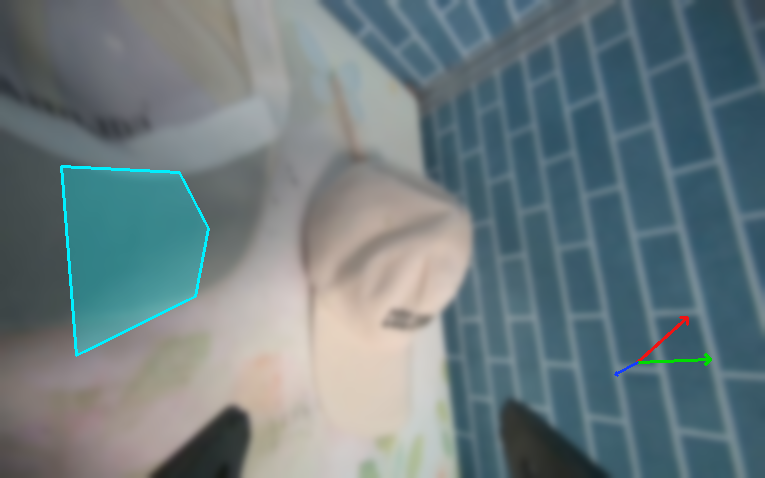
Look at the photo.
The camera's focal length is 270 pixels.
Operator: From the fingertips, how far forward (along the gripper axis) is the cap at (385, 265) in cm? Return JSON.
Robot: {"estimate_cm": 14.2}
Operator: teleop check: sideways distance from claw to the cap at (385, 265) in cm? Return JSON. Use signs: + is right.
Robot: {"right_cm": 1.0}
